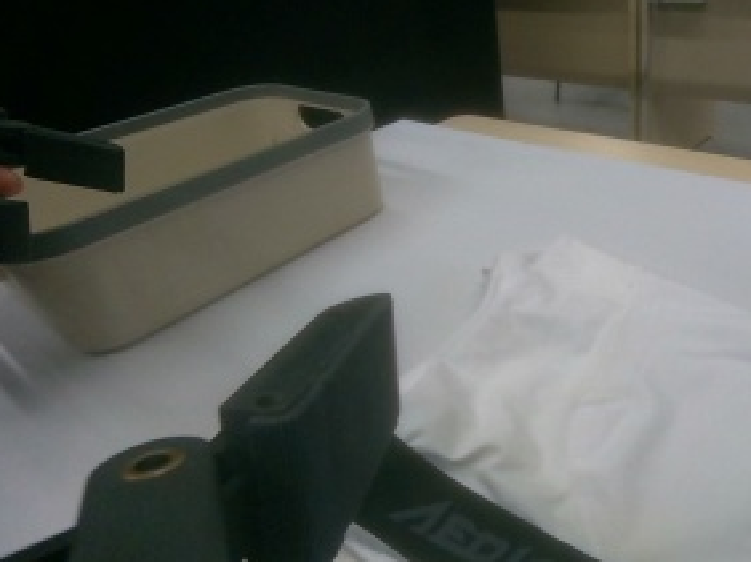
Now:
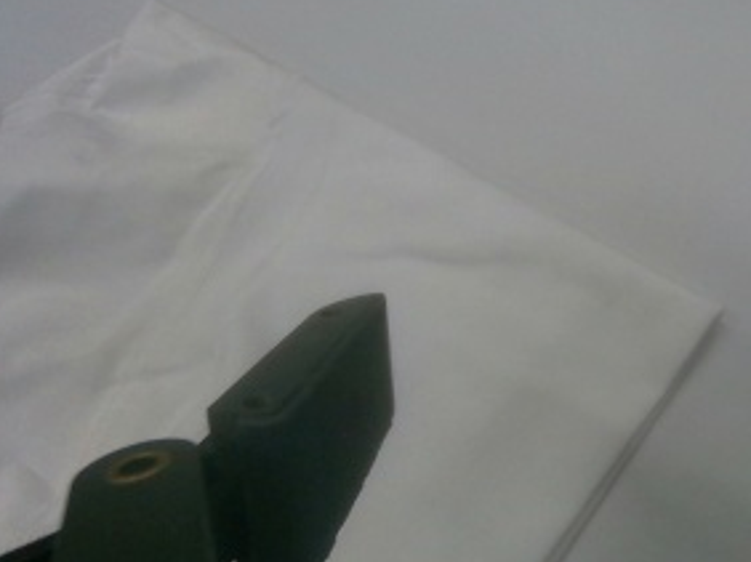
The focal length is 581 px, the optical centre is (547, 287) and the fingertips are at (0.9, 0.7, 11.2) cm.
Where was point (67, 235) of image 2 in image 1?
[532, 338]
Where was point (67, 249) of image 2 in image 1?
[534, 344]
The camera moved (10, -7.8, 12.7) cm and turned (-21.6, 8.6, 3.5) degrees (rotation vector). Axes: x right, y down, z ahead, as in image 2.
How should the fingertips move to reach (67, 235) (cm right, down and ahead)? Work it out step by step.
Match in image 1: (532, 338)
Lens distortion: small
Without the rotation = (532, 338) rotated by (21.6, -8.6, -3.5) degrees = (437, 116)
Parallax in x = 437 - 67 = 370 px
Pixels from centre = 437 - 547 = -110 px
Depth = (focal length * move right - pixels from centre * move ahead) / parallax = (581 * 10 - (-110) * 12.7) / 370 = (5810 - (-1397)) / 370 = 7207 / 370 = 19.5 cm
Right of the camera: about -16.3 cm
Down from the camera: about -1.8 cm
Offset = (right, down, depth) - fingertips = (-16.3, -1.8, 19.5) - (0.9, 0.7, 11.2) = (-17.2, -2.5, 8.3) cm
If I closed now, would that point be between the fingertips? no
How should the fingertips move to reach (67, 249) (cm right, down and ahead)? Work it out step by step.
Match in image 1: (534, 344)
Lens distortion: small
Without the rotation = (534, 344) rotated by (21.6, -8.6, -3.5) degrees = (439, 123)
Parallax in x = 439 - 67 = 372 px
Pixels from centre = 439 - 547 = -108 px
Depth = (focal length * move right - pixels from centre * move ahead) / parallax = (581 * 10 - (-108) * 12.7) / 372 = (5810 - (-1371.6)) / 372 = 7181.6 / 372 = 19.3 cm
Right of the camera: about -16.1 cm
Down from the camera: about -1.3 cm
Offset = (right, down, depth) - fingertips = (-16.1, -1.3, 19.3) - (0.9, 0.7, 11.2) = (-17.0, -2.0, 8.1) cm
If I closed now, would that point be between the fingertips? no
